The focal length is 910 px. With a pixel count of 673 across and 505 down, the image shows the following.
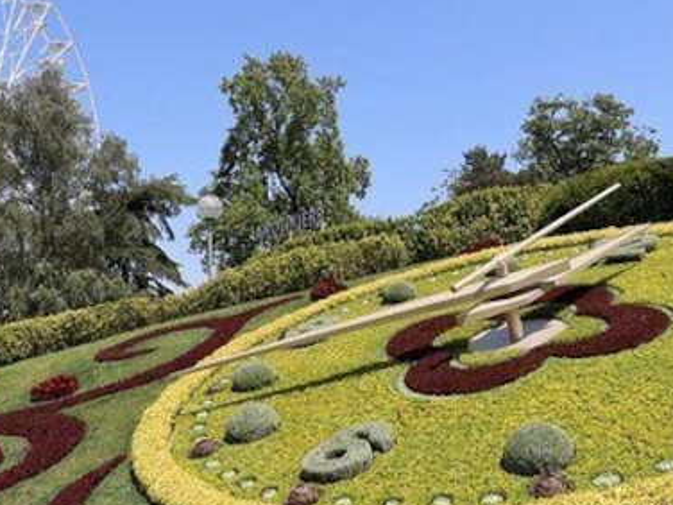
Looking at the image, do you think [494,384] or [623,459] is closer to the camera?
[623,459]

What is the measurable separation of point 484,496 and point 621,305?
492 centimetres

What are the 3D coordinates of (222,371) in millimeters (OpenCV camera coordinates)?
(-1811, 1911, 14525)

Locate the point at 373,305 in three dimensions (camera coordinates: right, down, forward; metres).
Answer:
(0.68, 0.97, 16.56)

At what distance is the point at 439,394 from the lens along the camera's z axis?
10833 mm

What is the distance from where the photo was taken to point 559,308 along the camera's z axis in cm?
1287

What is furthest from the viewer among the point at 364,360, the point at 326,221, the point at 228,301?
the point at 326,221

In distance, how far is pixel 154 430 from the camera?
1203 cm

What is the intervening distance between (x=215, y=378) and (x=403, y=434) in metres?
4.93

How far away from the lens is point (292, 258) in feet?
77.2

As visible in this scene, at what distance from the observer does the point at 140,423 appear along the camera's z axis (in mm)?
12568

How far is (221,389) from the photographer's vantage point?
44.3ft

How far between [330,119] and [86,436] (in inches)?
1675

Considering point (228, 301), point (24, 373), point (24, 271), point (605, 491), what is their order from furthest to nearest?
point (24, 271), point (228, 301), point (24, 373), point (605, 491)

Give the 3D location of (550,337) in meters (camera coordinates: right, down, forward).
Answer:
(2.78, 1.11, 11.70)

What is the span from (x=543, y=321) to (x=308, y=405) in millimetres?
3483

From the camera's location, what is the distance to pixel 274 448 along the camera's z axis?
10.5 m

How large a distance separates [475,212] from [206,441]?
14.0 m

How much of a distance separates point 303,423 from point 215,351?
20.1 ft

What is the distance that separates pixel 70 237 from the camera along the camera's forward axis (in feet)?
114

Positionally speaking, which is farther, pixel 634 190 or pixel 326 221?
pixel 326 221

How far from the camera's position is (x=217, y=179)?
5530 cm
